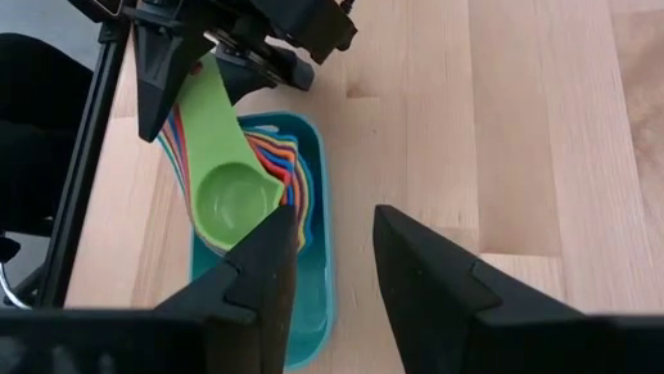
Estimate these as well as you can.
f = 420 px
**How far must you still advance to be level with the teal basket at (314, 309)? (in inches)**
5.5

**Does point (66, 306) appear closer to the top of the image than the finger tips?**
no

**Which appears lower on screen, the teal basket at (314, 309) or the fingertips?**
the teal basket at (314, 309)

